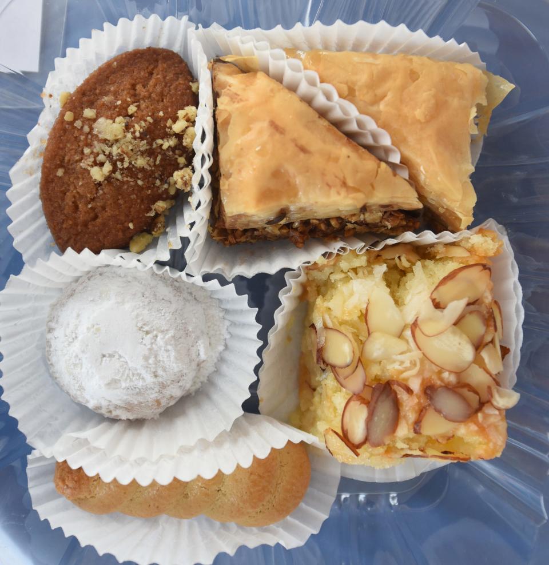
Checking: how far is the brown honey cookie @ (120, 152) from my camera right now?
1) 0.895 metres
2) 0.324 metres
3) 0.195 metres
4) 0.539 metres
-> 3) 0.195 metres
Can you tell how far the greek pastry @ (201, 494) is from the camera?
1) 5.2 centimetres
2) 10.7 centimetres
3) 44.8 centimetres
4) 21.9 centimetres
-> 4) 21.9 centimetres
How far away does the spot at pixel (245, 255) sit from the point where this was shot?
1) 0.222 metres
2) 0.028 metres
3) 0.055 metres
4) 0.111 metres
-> 1) 0.222 metres
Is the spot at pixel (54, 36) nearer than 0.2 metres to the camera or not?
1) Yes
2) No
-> 2) No
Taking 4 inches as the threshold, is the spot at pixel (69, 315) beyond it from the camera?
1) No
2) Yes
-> 2) Yes
